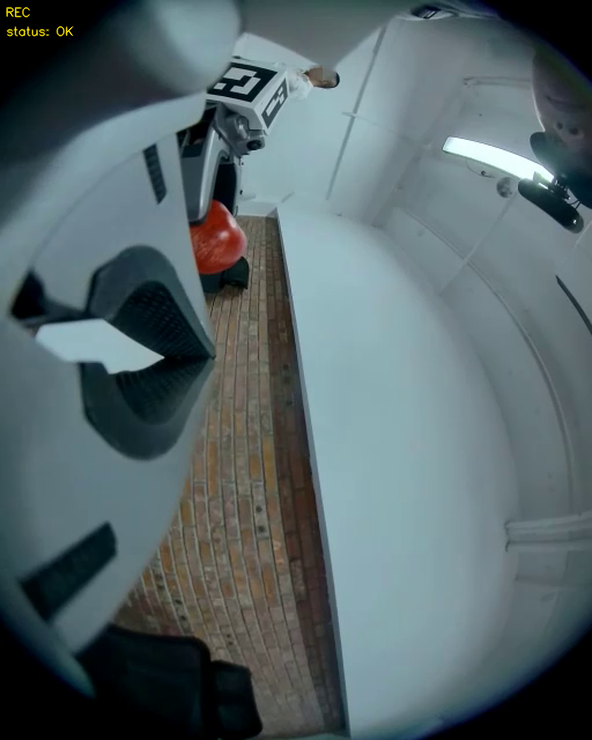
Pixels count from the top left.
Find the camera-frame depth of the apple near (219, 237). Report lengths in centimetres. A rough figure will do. About 14 cm
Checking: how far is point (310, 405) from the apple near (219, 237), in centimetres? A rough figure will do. About 60 cm
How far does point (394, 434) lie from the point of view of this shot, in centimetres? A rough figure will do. About 68 cm
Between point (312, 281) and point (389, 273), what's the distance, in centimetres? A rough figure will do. About 81 cm
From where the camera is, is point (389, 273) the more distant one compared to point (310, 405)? Yes
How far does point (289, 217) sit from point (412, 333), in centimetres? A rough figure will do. About 161 cm
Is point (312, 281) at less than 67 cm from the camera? No
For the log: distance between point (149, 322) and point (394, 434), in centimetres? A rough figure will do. About 85 cm
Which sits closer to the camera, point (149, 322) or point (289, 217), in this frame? Point (149, 322)
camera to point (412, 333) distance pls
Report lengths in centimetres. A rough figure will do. About 100 cm
